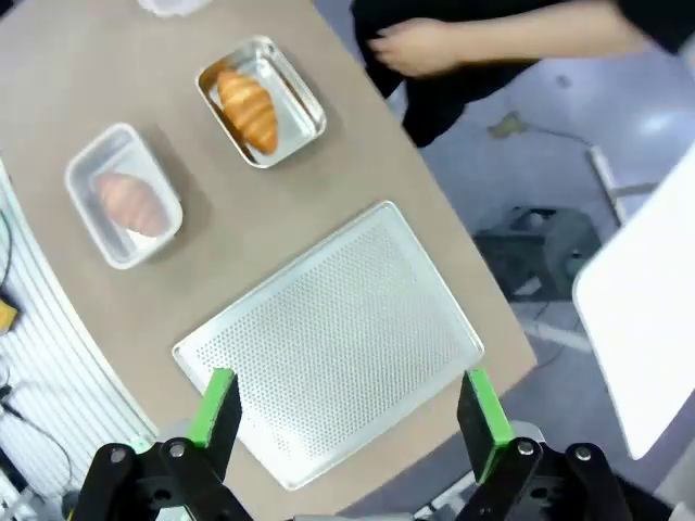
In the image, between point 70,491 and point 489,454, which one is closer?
point 489,454

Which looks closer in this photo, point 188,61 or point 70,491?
point 188,61

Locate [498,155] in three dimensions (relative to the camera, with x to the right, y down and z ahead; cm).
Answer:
(66.6, -49.7, 160.7)

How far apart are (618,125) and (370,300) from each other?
6.630 feet

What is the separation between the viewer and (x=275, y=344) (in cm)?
57.6

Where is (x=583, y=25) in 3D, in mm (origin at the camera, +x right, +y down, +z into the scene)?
(263, -272, 322)

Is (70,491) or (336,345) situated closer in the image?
(336,345)

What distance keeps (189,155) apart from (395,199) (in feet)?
1.062

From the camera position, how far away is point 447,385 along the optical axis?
62.3 cm

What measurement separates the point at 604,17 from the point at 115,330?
0.786 metres

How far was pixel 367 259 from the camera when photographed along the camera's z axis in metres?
0.594

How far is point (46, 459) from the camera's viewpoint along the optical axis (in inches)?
24.86

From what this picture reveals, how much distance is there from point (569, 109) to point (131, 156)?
1944mm

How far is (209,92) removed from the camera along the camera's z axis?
0.528m

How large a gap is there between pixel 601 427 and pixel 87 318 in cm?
234.0

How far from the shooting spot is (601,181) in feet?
5.547

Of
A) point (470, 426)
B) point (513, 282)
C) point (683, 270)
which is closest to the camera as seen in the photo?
point (470, 426)

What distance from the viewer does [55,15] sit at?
477 millimetres

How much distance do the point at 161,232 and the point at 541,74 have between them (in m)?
1.881

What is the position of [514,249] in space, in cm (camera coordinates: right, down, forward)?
(58.6, -6.6, 130.7)

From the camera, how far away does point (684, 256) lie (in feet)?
2.388

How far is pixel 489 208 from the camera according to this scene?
5.276ft

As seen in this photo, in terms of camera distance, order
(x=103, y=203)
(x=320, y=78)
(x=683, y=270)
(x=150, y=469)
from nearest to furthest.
(x=150, y=469) → (x=103, y=203) → (x=320, y=78) → (x=683, y=270)
